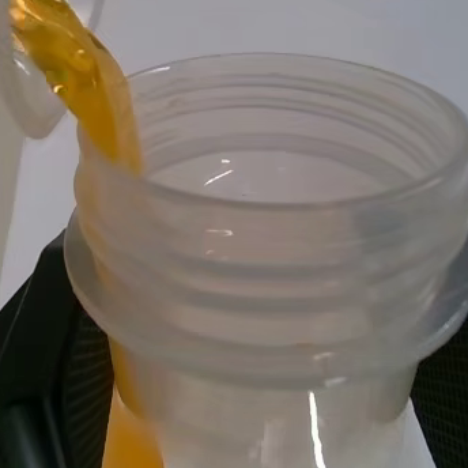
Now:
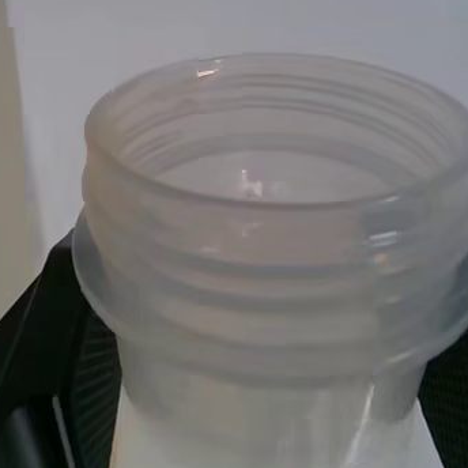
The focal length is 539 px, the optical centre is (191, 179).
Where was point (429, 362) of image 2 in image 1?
on the gripper
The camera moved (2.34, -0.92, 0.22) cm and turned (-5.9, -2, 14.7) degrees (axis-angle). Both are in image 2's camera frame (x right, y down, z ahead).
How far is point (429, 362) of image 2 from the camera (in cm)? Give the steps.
Match in image 1: it moves with the camera, so can't triangulate
Depth ≈ 7.1 cm
